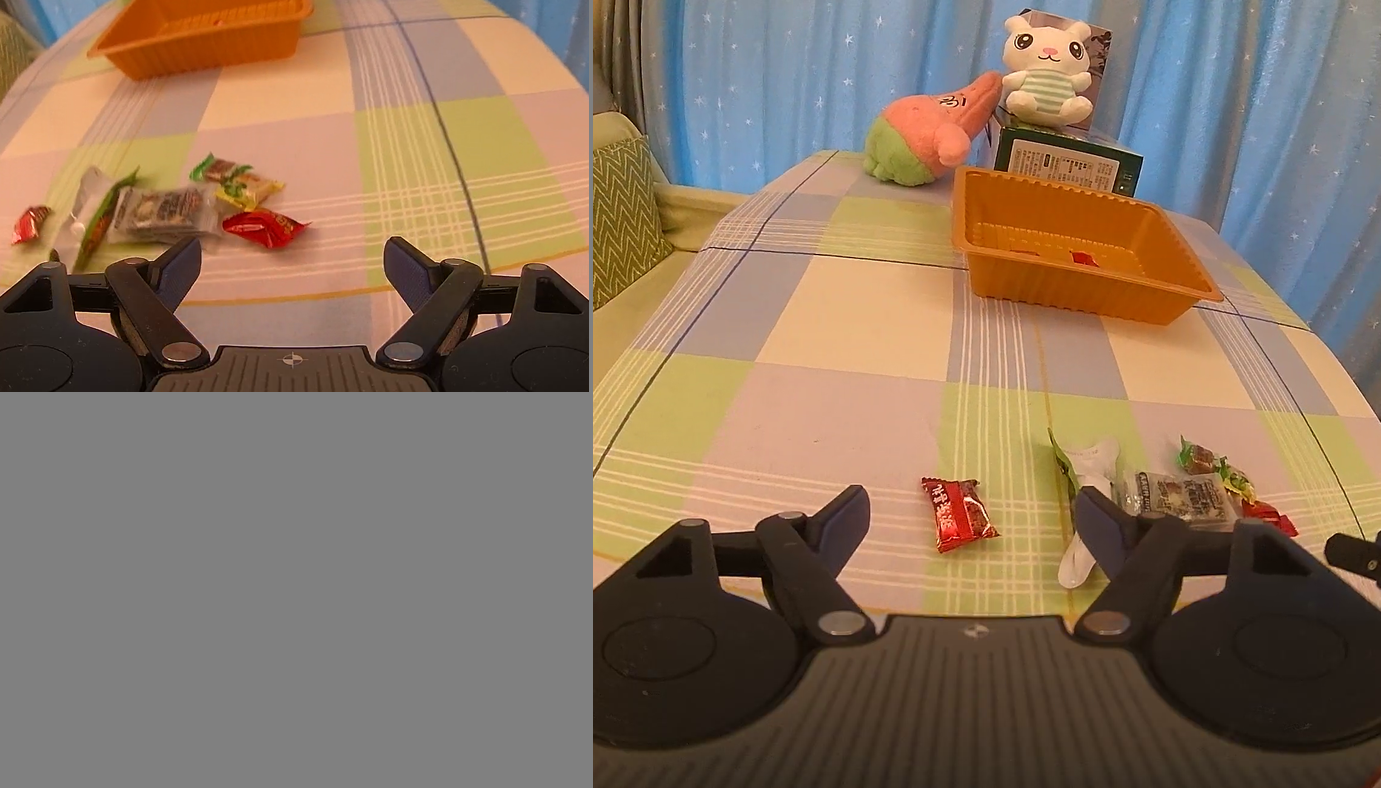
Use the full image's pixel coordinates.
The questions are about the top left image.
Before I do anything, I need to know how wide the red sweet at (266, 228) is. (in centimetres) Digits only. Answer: 2.3
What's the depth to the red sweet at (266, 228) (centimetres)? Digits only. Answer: 23.3
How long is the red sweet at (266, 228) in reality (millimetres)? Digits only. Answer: 44
